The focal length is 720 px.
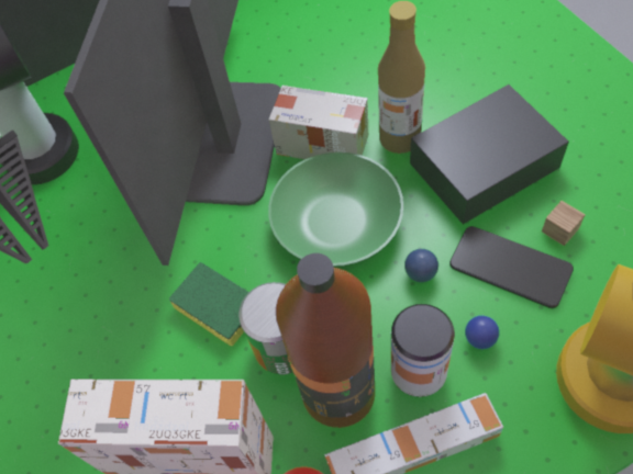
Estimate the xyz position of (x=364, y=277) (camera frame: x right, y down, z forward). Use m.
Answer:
(0.061, 0.052, 0.930)

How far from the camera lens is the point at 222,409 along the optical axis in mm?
650

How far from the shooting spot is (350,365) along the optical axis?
0.673 meters

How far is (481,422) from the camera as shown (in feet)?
2.573

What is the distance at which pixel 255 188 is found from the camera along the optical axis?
39.54 inches

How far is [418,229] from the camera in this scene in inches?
37.74

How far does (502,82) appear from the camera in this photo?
1073mm

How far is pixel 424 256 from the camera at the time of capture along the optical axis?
2.918 ft

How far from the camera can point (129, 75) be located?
2.371ft

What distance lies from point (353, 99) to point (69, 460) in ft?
1.921

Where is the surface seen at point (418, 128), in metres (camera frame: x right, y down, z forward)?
(0.139, -0.148, 0.996)

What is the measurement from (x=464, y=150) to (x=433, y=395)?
1.047ft

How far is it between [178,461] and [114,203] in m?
0.456

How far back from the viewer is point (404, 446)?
778 mm

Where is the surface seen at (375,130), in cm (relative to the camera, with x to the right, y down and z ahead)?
(8.5, -15.5, 105.0)

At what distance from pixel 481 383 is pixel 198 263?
38.3 cm
